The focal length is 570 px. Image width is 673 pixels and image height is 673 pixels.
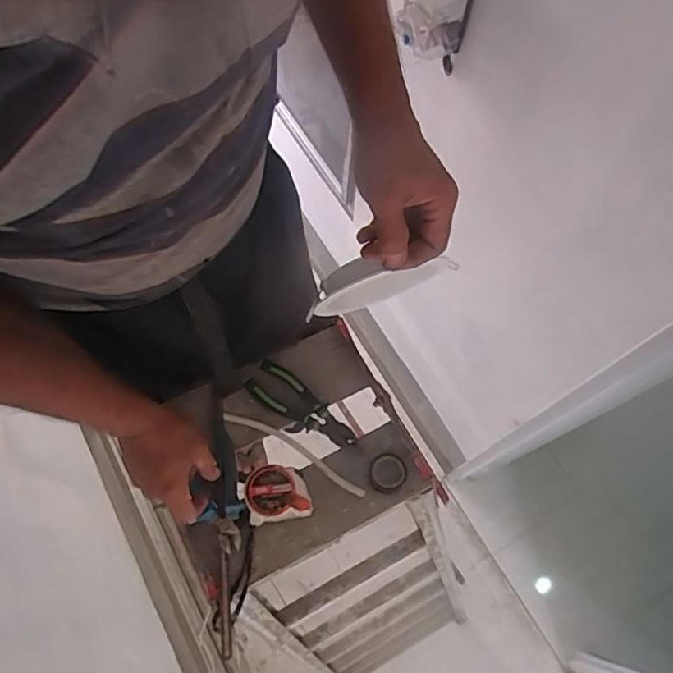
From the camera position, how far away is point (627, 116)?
0.770m

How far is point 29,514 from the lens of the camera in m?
1.318

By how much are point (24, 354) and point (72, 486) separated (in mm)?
1609

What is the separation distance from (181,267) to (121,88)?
0.624 feet

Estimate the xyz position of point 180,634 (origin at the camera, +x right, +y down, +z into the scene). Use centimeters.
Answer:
(-56.1, 107.3, 204.4)

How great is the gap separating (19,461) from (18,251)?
51.45 inches

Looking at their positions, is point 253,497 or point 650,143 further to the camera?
point 650,143

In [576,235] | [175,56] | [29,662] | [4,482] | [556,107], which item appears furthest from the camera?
[4,482]

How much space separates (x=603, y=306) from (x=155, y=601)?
178.2cm

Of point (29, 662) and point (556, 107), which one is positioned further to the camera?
point (29, 662)

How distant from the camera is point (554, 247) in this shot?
1.023 metres

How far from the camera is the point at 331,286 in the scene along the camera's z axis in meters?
0.563

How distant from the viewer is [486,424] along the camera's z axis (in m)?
1.743

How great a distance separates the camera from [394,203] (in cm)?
42.3

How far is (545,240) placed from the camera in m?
1.040

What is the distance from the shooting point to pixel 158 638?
1.817m

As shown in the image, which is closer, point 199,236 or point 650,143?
point 199,236

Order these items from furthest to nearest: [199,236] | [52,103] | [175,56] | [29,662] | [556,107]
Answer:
[29,662]
[556,107]
[199,236]
[175,56]
[52,103]

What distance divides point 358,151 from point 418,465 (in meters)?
0.399

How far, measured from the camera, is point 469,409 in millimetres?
1820

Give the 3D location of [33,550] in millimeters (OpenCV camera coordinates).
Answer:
(-669, 472, 1246)

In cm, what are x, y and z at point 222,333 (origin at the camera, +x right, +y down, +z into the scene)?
(-12.6, -0.3, 62.6)

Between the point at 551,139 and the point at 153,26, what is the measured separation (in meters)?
0.795
